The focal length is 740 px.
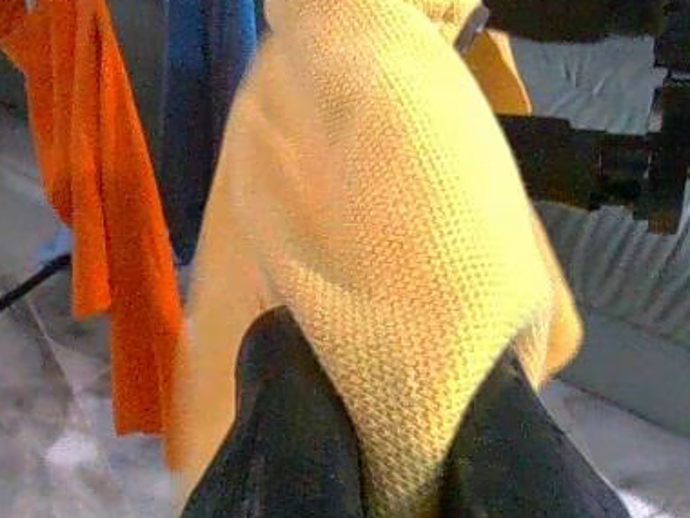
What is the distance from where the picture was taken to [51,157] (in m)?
0.694

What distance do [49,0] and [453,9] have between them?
600 millimetres

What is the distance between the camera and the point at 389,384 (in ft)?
0.219

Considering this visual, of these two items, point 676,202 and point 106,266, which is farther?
point 106,266

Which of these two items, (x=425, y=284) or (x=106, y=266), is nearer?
(x=425, y=284)

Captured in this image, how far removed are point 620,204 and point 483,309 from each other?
0.166 m

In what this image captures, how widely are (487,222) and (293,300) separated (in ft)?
0.073

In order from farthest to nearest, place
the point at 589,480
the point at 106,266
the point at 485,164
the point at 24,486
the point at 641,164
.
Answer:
the point at 24,486
the point at 106,266
the point at 641,164
the point at 485,164
the point at 589,480

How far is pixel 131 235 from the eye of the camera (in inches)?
26.96

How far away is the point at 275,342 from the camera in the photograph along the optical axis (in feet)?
0.248

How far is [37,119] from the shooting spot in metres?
0.701

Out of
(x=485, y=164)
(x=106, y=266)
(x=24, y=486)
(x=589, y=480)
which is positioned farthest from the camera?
(x=24, y=486)

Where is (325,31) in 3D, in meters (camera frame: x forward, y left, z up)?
(0.101, 0.003, 0.031)

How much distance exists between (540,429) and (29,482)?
3.303 feet

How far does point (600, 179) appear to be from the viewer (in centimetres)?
21.5

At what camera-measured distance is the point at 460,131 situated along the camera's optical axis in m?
0.085

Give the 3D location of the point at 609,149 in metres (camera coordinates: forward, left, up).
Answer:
(0.215, -0.075, 0.031)

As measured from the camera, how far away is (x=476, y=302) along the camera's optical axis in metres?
0.070

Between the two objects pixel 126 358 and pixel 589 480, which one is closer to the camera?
pixel 589 480

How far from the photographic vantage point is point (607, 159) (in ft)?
0.705

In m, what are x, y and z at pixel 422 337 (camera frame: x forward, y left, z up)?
(0.068, -0.007, -0.007)

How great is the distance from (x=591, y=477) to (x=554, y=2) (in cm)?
22.3
